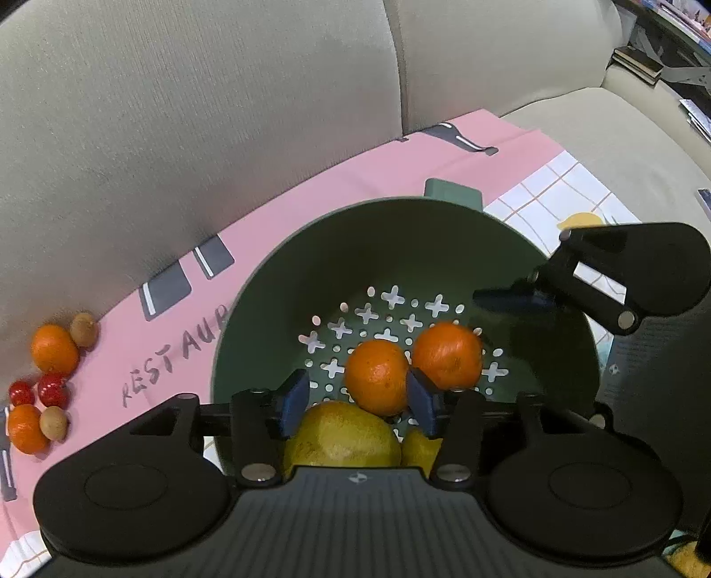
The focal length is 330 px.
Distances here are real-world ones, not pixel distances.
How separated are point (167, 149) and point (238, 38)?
97mm

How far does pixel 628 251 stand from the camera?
10.5 centimetres

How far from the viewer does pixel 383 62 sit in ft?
0.82

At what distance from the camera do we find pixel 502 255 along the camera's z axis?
0.17 meters

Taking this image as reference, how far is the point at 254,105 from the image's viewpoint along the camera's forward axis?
212 millimetres

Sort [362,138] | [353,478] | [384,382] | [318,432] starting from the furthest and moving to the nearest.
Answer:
[362,138] > [384,382] > [318,432] > [353,478]

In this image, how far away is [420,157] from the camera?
0.936ft

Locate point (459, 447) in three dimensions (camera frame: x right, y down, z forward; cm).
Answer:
(2.4, 3.5, 7.0)

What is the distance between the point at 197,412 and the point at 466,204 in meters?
0.15

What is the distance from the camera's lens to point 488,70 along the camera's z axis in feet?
1.04

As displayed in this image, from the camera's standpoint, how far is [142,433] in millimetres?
72

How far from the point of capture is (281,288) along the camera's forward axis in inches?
6.39

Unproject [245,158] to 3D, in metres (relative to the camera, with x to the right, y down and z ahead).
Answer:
(-0.088, -0.110, 0.234)

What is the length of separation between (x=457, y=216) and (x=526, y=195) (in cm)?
14.0

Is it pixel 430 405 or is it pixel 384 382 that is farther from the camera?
pixel 384 382

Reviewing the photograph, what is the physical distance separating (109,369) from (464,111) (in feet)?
1.44

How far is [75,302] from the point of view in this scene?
199 millimetres

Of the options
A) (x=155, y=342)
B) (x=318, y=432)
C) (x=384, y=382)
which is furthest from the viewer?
(x=155, y=342)

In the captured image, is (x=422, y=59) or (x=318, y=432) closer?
(x=318, y=432)

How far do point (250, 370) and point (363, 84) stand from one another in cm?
25.3

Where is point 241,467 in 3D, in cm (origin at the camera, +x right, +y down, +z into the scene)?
(-2.5, 3.6, 6.3)

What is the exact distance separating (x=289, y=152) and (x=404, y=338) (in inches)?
6.88
